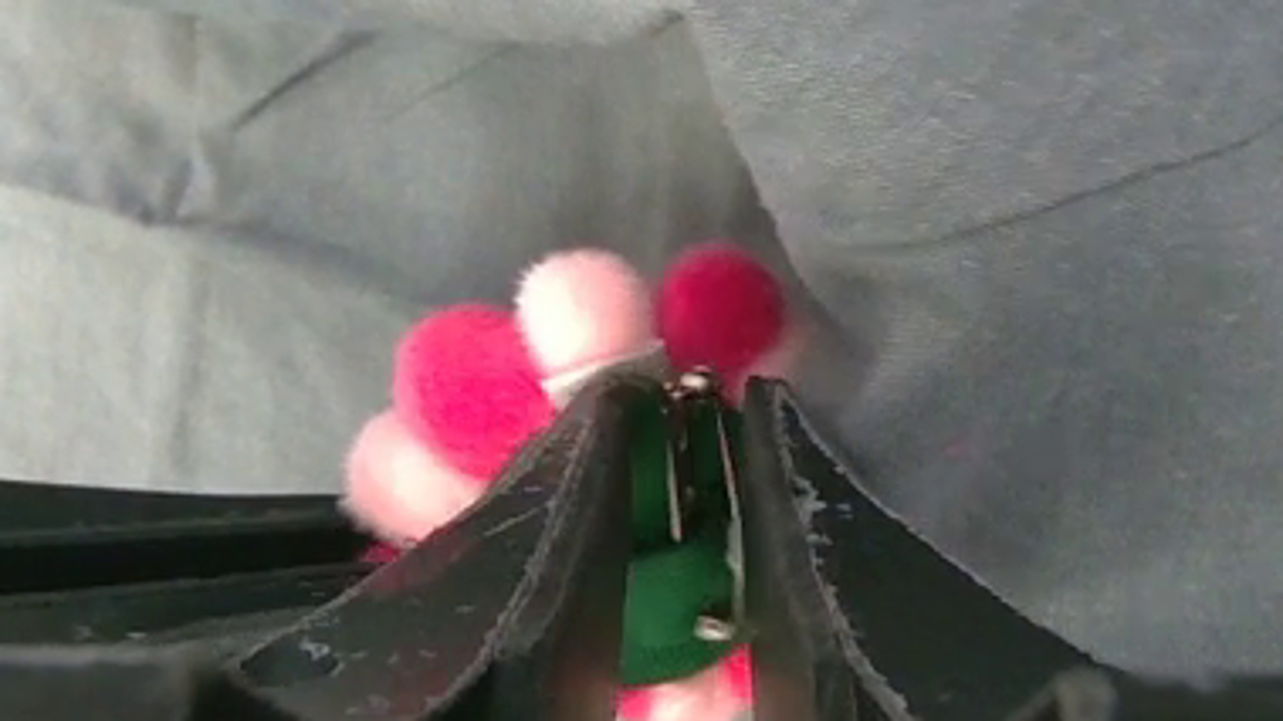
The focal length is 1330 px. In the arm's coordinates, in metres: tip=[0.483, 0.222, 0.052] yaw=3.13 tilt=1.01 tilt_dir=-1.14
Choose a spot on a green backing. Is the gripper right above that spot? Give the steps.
Green backing: at (678, 566)
Spot straight below the gripper: (684, 401)
Offset right in the image ~ 0.001 m
Offset up in the image ~ -0.018 m
Image right, in the arm's axes = (cos(yaw), sin(yaw)) = (cos(3.13), sin(3.13)) = (-1.000, 0.012)
Image up, in the arm's axes = (-sin(yaw), cos(yaw)) = (-0.012, -1.000)
Move = offset right * image right + offset up * image up = 0.001 * (-1.000, 0.012) + (-0.018) * (-0.012, -1.000) = (-0.001, 0.018) m
New position = tip + move = (0.483, 0.222) + (-0.001, 0.018) = (0.482, 0.240) m
Distance to move = sqrt((-0.001)**2 + 0.018**2) = 0.018 m
Lined up (within 0.02 m)? 0.018 < 0.02, so yes
